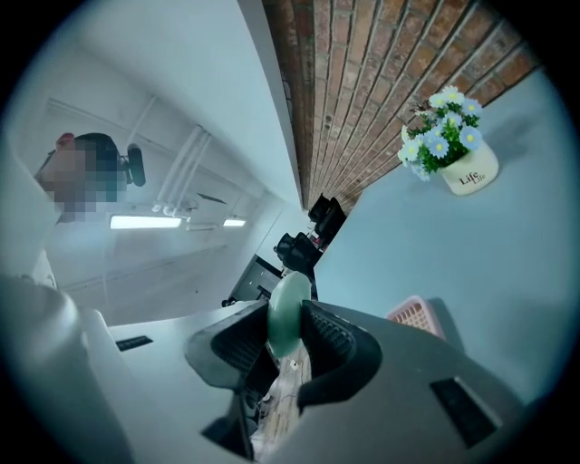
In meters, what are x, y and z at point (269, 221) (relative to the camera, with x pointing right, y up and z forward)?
(-0.707, 0.415, 5.050)

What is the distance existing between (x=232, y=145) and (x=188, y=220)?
1.53m

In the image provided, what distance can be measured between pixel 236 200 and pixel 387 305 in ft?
13.09

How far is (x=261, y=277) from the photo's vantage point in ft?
18.25

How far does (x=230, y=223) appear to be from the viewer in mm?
3697

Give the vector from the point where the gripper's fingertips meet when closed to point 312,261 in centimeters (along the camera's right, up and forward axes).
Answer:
(27.0, -26.8, 139.2)

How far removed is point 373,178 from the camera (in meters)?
0.83

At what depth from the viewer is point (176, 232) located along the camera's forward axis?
2.54m

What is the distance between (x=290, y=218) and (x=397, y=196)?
4558 mm

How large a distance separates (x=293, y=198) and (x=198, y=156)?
2.05m

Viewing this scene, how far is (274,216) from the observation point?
16.451 feet

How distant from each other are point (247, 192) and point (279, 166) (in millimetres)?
2867

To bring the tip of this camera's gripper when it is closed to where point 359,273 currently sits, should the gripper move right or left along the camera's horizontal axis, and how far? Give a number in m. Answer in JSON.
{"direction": "right", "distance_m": 0.254}

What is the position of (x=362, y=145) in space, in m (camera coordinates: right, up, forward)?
(0.397, 0.473, 0.617)

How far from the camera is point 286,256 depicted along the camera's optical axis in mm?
1405

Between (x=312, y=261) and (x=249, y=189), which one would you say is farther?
(x=249, y=189)

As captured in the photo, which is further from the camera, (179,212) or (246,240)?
(246,240)

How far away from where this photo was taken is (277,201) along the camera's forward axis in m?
4.94

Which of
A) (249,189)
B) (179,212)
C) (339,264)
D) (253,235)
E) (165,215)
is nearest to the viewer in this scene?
(339,264)

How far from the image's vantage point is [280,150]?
0.99 metres

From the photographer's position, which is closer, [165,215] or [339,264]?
[339,264]

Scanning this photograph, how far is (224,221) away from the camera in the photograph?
132.50 inches

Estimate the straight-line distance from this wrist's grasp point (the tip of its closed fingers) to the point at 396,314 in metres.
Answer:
0.23

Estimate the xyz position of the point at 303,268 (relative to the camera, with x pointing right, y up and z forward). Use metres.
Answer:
(0.154, -0.383, 1.426)

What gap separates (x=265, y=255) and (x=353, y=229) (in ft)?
15.55

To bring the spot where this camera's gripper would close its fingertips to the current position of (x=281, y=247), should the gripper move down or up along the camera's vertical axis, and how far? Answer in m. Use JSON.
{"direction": "down", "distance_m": 0.113}

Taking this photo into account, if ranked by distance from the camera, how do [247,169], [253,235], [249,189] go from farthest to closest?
[253,235] > [249,189] > [247,169]
